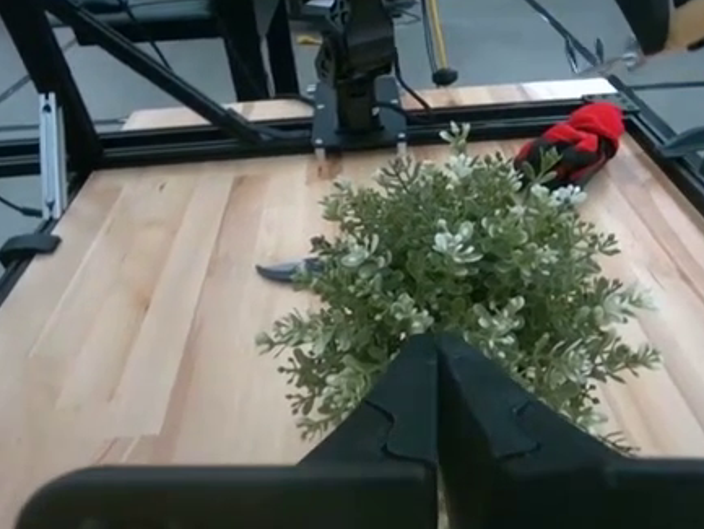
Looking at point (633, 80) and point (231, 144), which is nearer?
point (231, 144)

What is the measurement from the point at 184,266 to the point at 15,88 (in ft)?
11.517

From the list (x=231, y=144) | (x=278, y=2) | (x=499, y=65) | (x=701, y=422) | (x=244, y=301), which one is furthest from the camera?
(x=499, y=65)

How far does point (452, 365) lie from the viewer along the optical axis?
0.086 m

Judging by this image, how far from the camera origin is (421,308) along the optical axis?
220 mm

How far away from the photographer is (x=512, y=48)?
3.365 metres

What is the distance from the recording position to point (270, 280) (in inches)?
20.61

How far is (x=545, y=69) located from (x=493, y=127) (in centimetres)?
273.8

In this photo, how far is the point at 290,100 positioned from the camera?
0.839 meters

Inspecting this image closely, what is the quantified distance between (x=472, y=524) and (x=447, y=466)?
0.013 meters

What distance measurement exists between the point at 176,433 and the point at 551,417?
1.259ft

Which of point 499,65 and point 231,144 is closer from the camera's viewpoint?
point 231,144

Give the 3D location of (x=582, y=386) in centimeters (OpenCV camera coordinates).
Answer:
(10.7, 5.7, 23.8)

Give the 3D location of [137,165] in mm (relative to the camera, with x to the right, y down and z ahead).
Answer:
(-286, -133, 721)

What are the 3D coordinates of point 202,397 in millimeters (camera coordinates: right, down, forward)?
(-118, 106, 425)

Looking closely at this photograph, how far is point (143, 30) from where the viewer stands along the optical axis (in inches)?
42.25

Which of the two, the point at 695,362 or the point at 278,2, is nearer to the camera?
the point at 695,362

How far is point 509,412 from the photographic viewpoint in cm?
6.9

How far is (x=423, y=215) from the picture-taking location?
230 millimetres

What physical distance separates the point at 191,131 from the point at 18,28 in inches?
8.52

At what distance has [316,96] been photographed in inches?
30.55

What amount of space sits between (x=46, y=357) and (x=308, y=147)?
0.391m

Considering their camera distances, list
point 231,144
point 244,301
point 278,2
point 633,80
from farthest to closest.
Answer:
point 633,80
point 278,2
point 231,144
point 244,301
